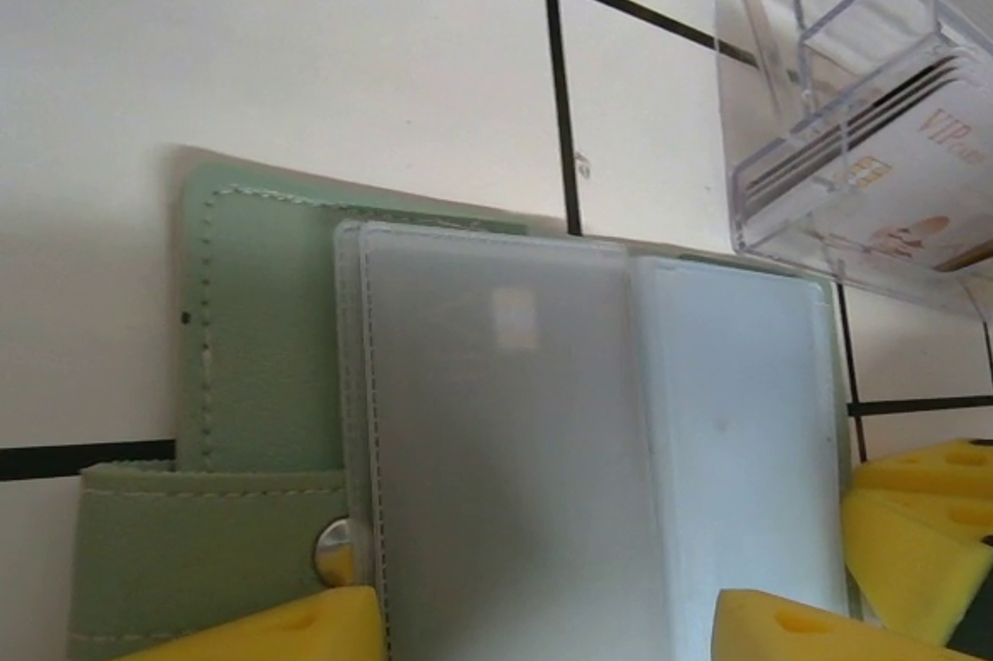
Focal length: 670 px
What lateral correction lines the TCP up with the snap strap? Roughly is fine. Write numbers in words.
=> Left five centimetres
